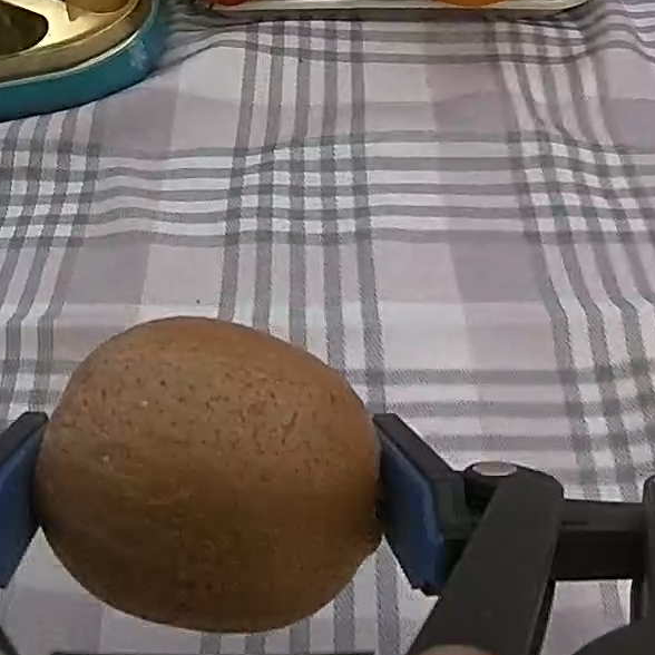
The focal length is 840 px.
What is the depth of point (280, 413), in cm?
11.1
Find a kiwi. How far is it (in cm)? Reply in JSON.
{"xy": [211, 468], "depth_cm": 10.6}
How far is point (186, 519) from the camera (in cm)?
10.5
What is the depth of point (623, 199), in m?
0.257
